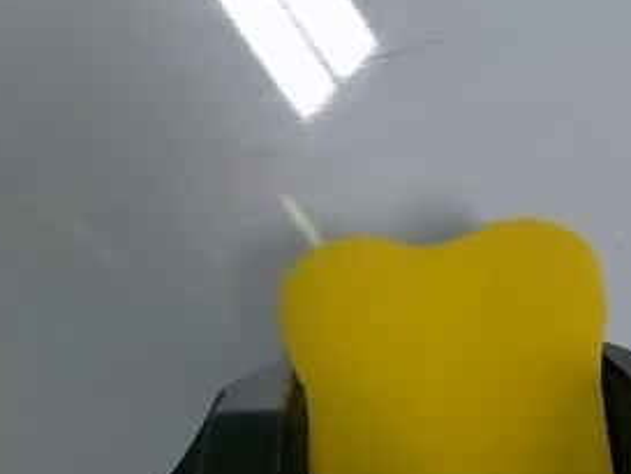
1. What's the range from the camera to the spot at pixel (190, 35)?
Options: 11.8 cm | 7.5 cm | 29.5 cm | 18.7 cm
11.8 cm
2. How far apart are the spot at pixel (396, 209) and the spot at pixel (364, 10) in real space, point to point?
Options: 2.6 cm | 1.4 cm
2.6 cm
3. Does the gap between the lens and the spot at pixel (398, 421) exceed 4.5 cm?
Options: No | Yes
Yes
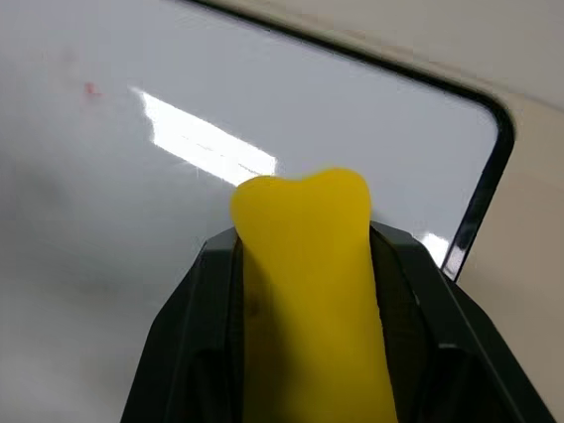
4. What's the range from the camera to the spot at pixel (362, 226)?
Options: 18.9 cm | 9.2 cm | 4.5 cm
9.2 cm
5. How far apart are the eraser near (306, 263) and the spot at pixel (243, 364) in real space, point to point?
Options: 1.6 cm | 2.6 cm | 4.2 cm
2.6 cm
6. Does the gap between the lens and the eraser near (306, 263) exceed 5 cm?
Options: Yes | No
Yes
